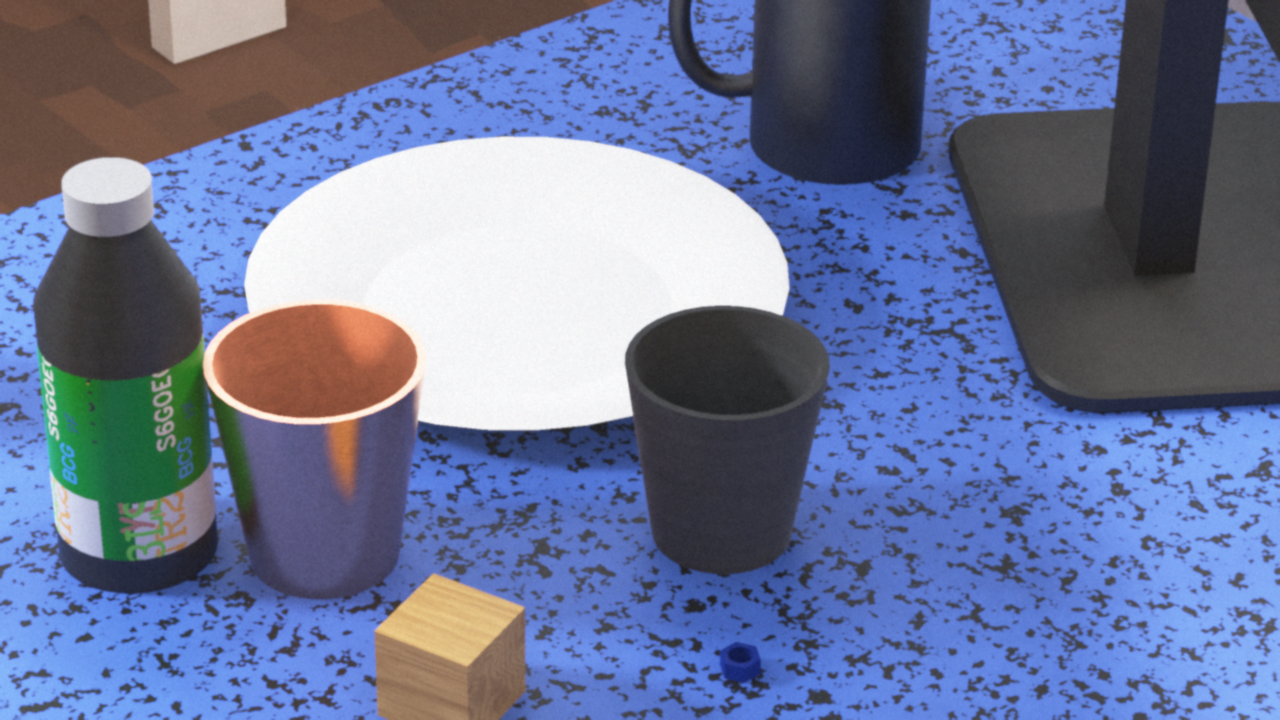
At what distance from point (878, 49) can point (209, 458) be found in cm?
36.7

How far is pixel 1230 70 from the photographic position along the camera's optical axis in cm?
152.5

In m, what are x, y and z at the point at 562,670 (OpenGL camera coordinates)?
(-0.027, -0.107, -1.164)

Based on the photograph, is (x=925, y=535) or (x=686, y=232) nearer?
(x=925, y=535)

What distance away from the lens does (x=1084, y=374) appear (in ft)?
4.270

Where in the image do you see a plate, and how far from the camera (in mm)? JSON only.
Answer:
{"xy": [521, 266], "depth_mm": 1372}

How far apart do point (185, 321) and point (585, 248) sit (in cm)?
27.2

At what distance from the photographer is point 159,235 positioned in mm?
1148

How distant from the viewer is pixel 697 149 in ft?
4.789

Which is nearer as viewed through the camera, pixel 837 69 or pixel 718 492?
pixel 718 492

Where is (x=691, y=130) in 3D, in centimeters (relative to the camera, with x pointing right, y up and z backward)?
(2.3, 10.1, -147.3)

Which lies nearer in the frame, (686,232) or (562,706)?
(562,706)

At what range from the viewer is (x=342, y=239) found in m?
1.373

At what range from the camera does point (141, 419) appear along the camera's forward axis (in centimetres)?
115.6

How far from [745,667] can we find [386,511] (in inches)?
5.45

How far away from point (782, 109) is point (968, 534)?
10.47 inches

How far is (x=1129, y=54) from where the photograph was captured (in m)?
1.351

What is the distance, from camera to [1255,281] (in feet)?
4.458
